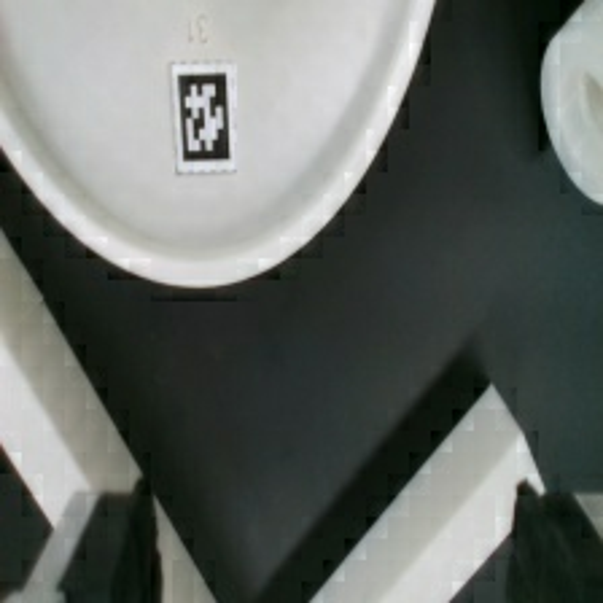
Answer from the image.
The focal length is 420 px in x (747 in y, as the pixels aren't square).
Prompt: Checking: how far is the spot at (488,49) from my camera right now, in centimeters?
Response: 18.1

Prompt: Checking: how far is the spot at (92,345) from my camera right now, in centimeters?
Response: 19.5

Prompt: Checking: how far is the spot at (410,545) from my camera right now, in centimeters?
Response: 19.1

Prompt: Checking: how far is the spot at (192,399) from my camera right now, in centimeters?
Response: 20.1

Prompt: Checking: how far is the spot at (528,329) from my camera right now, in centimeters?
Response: 20.3

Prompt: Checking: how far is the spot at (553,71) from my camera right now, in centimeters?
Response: 17.3

